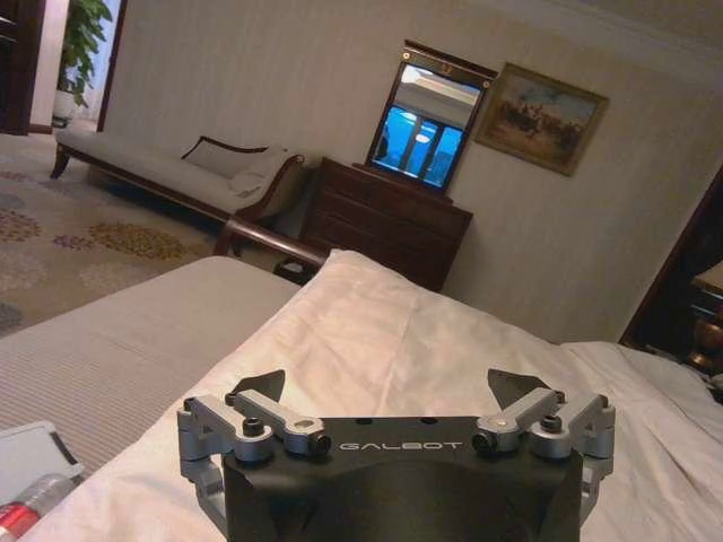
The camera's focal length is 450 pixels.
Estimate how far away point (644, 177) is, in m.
3.376
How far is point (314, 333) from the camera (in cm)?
106.5
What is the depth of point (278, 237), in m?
1.897
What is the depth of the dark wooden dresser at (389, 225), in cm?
326.8
